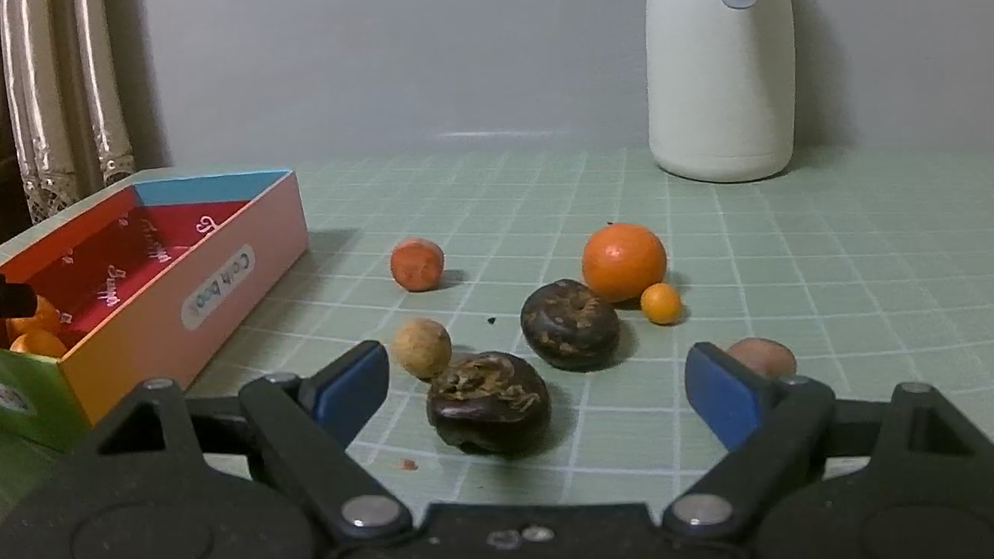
Who's closer to the camera, the dark wrinkled fruit at (487, 403) or the white jug? Return JSON. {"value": "dark wrinkled fruit"}
width check, the dark wrinkled fruit at (487, 403) vs 90 mm: is it wider
Return JSON. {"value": false}
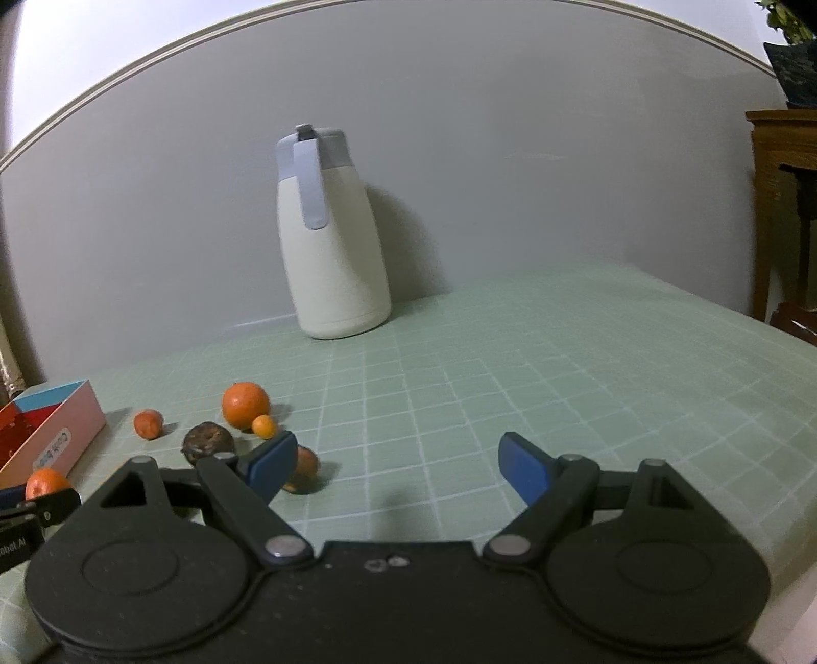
Who's closer to the camera, the dark wrinkled fruit at (208, 439) or the white jug? Return JSON. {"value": "dark wrinkled fruit"}
width check, the white jug vs 230 mm: is it wider
Return JSON. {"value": false}
